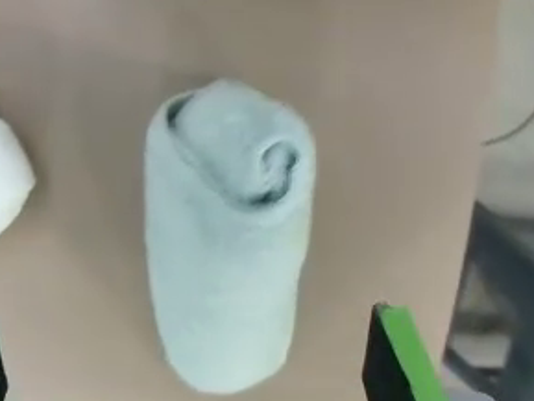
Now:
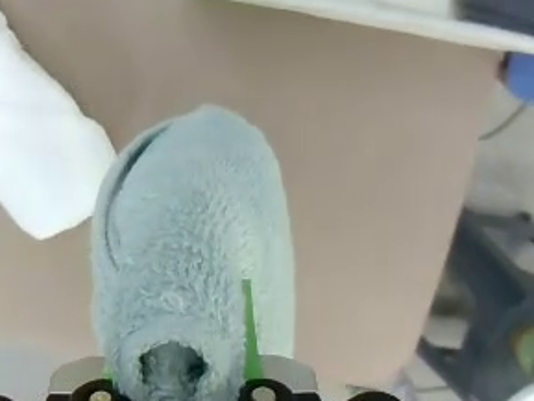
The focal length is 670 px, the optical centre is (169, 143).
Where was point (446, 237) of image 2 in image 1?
[463, 230]
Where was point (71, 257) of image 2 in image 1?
[3, 290]
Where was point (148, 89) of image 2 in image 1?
[71, 77]
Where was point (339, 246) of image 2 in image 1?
[329, 253]
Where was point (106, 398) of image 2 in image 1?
on the gripper
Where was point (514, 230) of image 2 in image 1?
out of view
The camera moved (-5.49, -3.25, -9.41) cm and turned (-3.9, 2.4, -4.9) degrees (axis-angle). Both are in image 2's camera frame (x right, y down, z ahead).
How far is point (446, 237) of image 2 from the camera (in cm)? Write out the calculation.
Same point in image 1: (463, 230)
Lens distortion: too large to triangulate
Depth by eye ~ 50.5 cm
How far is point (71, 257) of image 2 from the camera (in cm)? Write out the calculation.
Same point in image 1: (3, 290)
Lens distortion: too large to triangulate
Depth by eye ~ 51.3 cm
